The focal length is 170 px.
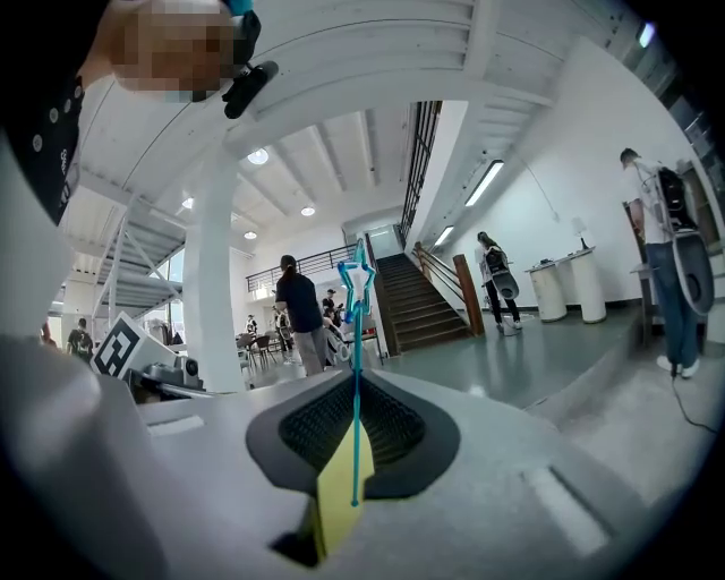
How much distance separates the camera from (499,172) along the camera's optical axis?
2.139m

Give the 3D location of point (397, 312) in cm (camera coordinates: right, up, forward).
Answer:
(73.4, -50.5, 336.9)

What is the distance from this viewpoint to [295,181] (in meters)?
5.612

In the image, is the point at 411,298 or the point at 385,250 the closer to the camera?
the point at 411,298

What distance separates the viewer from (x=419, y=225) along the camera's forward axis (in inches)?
149.15

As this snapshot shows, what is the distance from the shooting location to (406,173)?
6384 millimetres

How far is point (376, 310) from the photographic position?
2.502m

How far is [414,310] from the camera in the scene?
3206 mm

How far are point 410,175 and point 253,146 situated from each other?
362.2cm

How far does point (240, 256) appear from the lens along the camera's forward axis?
729.2cm

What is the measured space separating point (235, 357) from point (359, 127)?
6.231 m

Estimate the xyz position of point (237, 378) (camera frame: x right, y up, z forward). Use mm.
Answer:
(-777, -581, 866)

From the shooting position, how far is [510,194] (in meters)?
2.098

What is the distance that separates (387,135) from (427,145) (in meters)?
3.380

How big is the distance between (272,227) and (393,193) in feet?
19.581

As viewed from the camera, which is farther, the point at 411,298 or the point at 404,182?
the point at 404,182

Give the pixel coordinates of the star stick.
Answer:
(358,340)
